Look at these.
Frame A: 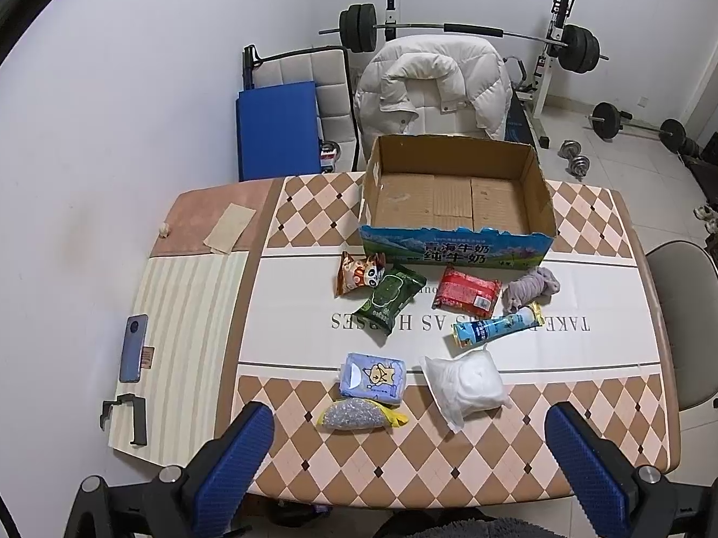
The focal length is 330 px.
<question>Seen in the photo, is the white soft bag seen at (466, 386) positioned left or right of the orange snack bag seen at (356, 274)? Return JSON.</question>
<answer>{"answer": "right"}</answer>
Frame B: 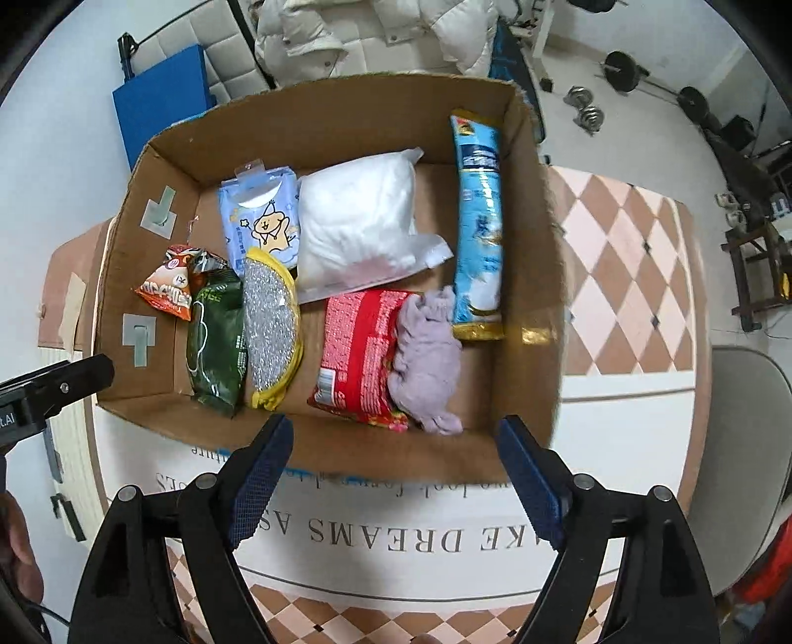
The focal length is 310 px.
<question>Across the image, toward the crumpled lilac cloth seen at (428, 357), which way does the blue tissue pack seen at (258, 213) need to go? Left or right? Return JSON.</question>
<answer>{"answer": "right"}</answer>
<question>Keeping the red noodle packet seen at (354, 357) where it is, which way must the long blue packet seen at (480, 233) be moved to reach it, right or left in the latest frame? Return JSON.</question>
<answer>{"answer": "left"}</answer>
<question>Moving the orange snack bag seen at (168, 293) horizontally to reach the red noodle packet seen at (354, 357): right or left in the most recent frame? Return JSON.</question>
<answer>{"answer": "right"}</answer>
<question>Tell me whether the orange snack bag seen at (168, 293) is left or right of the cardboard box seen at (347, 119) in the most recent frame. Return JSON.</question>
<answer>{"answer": "left"}</answer>
